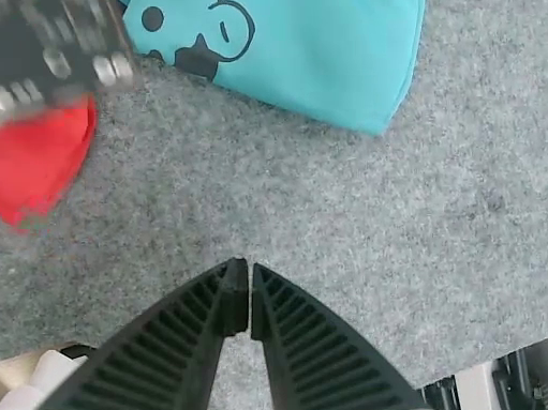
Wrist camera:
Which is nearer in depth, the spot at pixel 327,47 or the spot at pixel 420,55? spot at pixel 327,47
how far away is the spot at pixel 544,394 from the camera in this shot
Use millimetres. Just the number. 883
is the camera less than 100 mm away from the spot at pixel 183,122 no
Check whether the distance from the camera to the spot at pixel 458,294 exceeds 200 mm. yes
